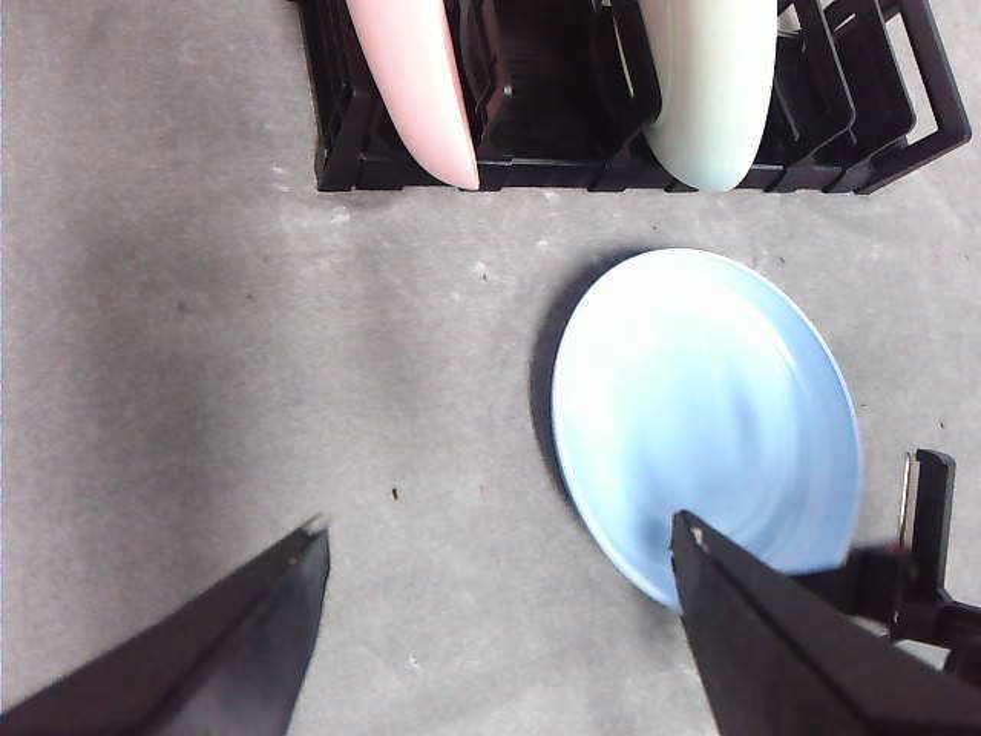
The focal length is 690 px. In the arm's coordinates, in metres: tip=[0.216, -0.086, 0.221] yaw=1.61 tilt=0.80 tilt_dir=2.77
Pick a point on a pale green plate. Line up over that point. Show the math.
Pale green plate: pixel (705, 78)
Where the gripper would land: (330, 592)
Gap right in the picture ≈ 0.117 m
Gap up in the picture ≈ 0.197 m
Picture right, in the arm's axes = (cos(yaw), sin(yaw)) = (cos(1.61), sin(1.61)) = (-0.039, 0.999)
Picture up, in the arm's axes = (-sin(yaw), cos(yaw)) = (-0.999, -0.039)
Move = gap right * picture right + gap up * picture up = 0.117 * (-0.039, 0.999) + 0.197 * (-0.999, -0.039) = (-0.201, 0.109) m
Goal = tip + move = (0.216, -0.086) + (-0.201, 0.109) = (0.015, 0.023) m
Length of the move = sqrt((-0.201)^2 + 0.109^2) = 0.229 m
Lined up before the move (within 0.02 m)? 0.229 >= 0.02, so no
